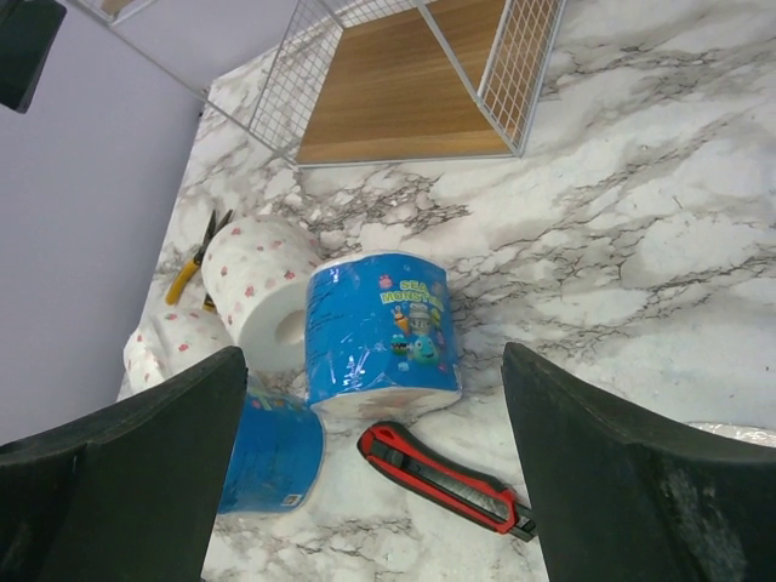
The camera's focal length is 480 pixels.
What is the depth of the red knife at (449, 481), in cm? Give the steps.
Actual size ≈ 3.2 cm
Endpoints: (437, 503), (460, 464)
Apparent size = √((460 - 437)² + (503 - 464)²) = 45 px
Distance from the camera = focal length · actual size / apparent size = 480 · 3.2 / 45 = 34.1 cm
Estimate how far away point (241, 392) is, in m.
0.145
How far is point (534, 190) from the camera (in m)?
0.391
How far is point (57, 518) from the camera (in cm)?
6.6
